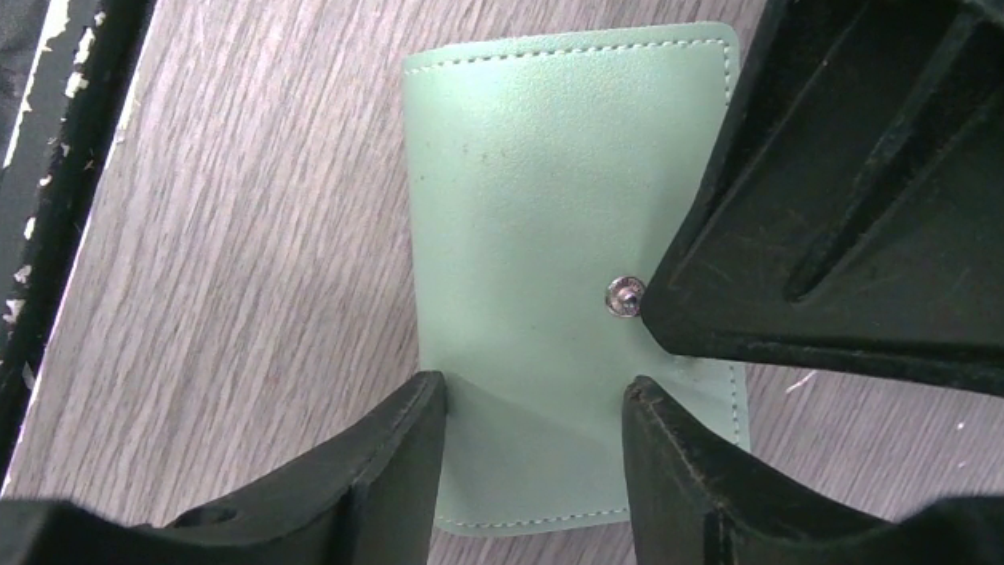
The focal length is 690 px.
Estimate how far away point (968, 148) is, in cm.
8.2
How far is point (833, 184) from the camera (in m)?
0.097
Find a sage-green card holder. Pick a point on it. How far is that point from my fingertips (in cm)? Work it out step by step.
Where the fingertips would meet: at (529, 390), depth ~ 14.9 cm
Sage-green card holder: at (563, 122), depth ~ 13.8 cm
Ahead = object depth - fingertip depth = 13.8 - 14.9 = -1.1 cm
Right of the fingertips ~ 0.7 cm
Down from the fingertips ~ -5.5 cm
Total distance = sqrt(ahead**2 + right**2 + down**2) = sqrt((-1.1)**2 + 0.7**2 + (-5.5)**2) = 5.7 cm
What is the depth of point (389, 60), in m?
0.155
